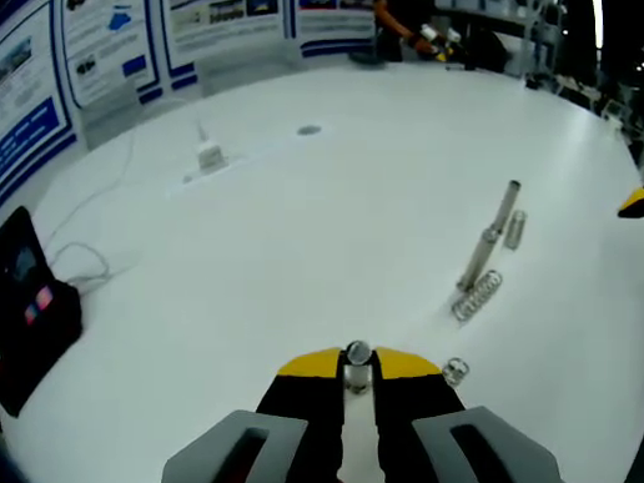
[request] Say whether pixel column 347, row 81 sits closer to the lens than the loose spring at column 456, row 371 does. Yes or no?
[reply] no
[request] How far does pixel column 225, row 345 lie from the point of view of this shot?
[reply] 17.2 centimeters
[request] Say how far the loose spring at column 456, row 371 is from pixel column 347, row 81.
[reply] 80.9 centimeters
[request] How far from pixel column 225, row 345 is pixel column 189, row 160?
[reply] 33.7 centimeters
